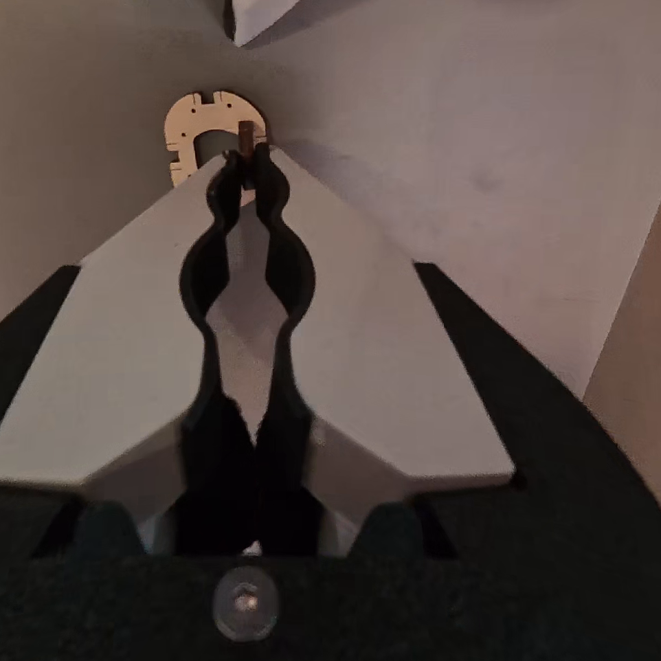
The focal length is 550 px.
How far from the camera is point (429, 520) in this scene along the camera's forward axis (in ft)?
0.22

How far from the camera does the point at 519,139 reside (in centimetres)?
15.5

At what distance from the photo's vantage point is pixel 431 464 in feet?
0.24

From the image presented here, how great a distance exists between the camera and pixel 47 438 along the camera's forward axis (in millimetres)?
68

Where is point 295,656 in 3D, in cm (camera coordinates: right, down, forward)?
(-0.4, 2.6, 5.3)

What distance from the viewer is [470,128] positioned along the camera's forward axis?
152 mm

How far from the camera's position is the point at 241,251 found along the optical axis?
0.558 ft

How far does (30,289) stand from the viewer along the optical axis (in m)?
0.17

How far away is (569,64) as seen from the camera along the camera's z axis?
14.4 centimetres

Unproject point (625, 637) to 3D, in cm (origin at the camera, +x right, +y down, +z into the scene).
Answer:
(2.6, 2.6, 6.2)

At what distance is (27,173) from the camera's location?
14.9 cm
